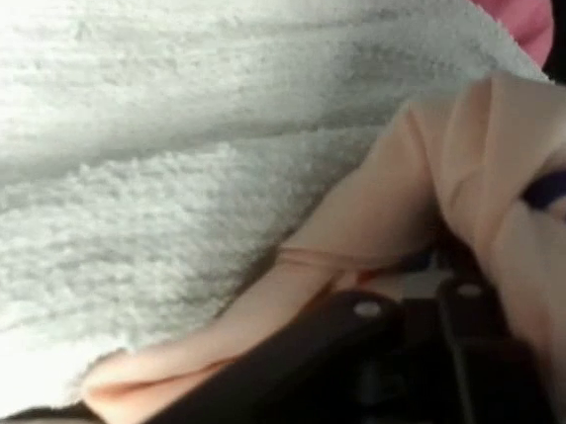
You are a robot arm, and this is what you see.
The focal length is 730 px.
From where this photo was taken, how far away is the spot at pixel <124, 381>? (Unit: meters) It's roughly 0.167 meters from the lens.
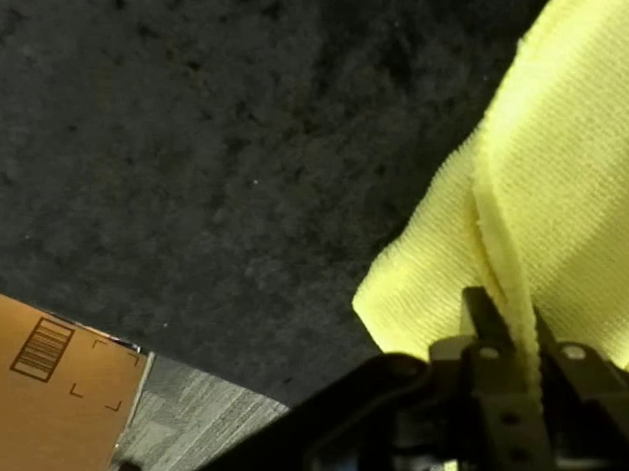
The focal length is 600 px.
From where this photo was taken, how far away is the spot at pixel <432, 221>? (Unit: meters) It's roughly 0.172 meters from the lens.
